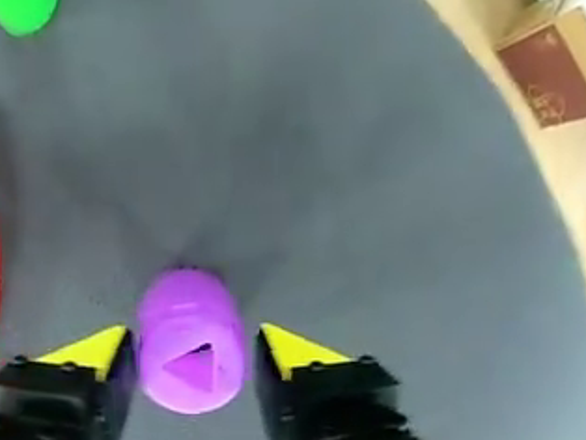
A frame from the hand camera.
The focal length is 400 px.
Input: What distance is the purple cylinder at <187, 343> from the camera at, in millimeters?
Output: 97 mm
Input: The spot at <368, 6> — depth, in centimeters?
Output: 15.5 cm
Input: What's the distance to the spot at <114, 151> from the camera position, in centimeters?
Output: 13.6 cm
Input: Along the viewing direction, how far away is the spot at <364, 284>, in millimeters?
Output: 163 mm
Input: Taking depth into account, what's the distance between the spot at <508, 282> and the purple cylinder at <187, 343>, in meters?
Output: 0.165 m
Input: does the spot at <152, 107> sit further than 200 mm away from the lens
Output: no
